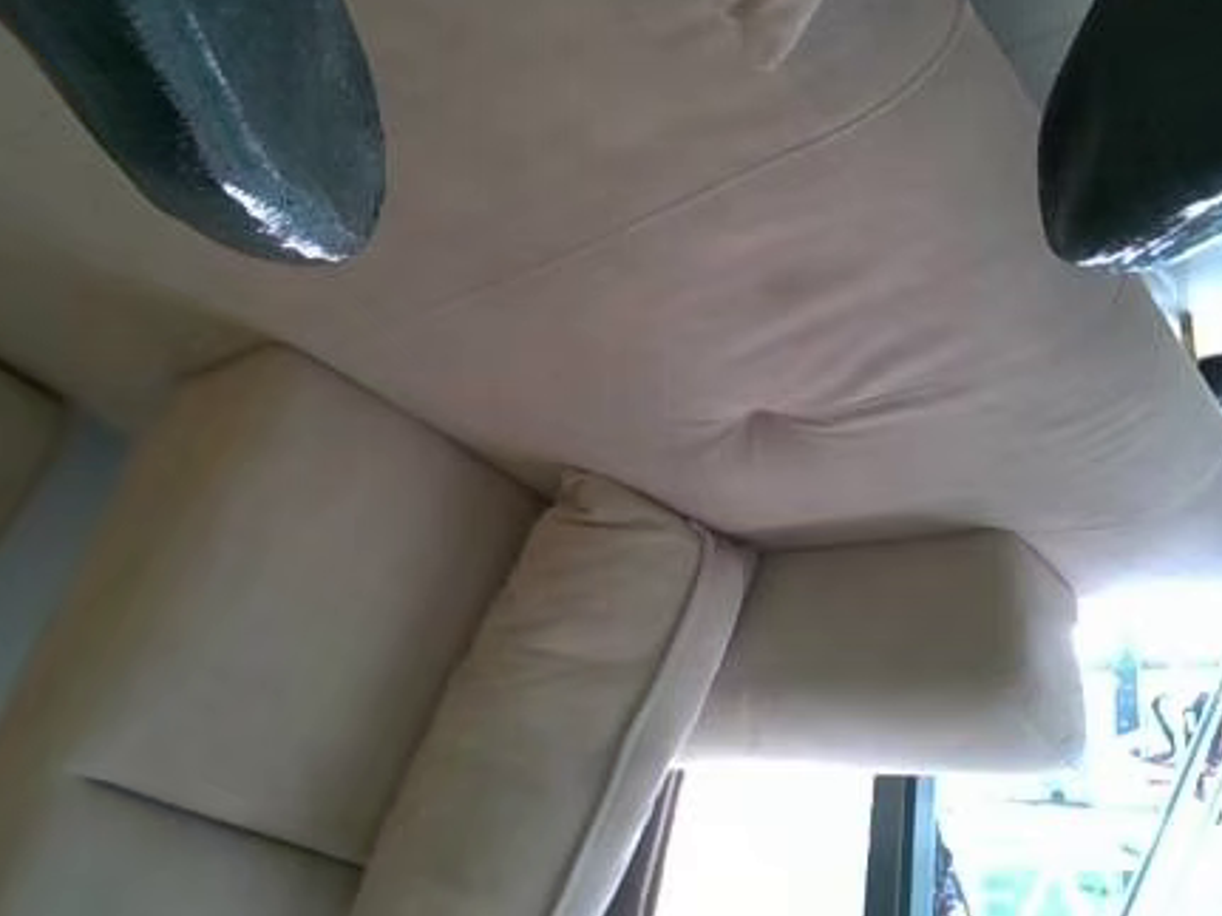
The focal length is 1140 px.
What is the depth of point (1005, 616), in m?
1.005
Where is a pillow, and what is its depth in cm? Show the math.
Position in the image: (565, 716)
Edges: (438, 712), (648, 811)
Size in pixels = sqrt((648 - 438)^2 + (811 - 712)^2) = 232 px
Real size: about 22.2 cm
Depth = focal length * real size / size in pixels = 1140 * 22.2 / 232 = 109.1 cm
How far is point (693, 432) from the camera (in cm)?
96.0
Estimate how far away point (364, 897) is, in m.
0.979
